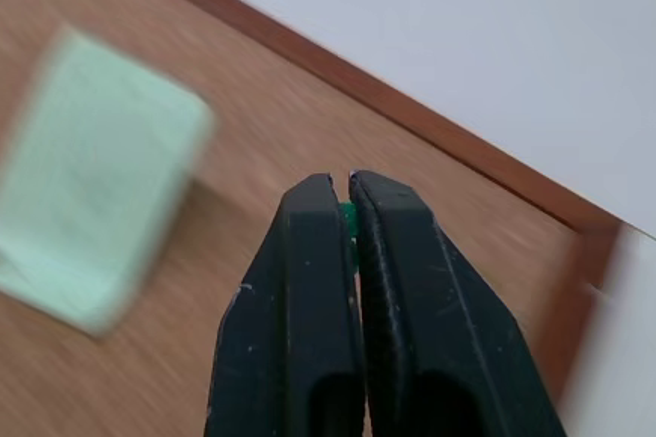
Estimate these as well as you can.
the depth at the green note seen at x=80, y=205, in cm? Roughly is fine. 18 cm
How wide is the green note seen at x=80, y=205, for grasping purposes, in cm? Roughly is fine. 5 cm
